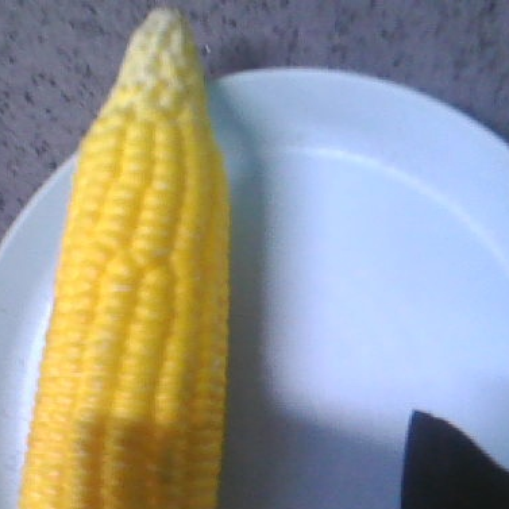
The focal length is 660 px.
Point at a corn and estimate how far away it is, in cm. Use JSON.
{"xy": [124, 446], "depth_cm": 15.0}
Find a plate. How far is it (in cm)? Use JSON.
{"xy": [412, 270], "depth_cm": 16.7}
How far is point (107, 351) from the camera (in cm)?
15.6
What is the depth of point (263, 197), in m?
0.191
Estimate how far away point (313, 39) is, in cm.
19.5
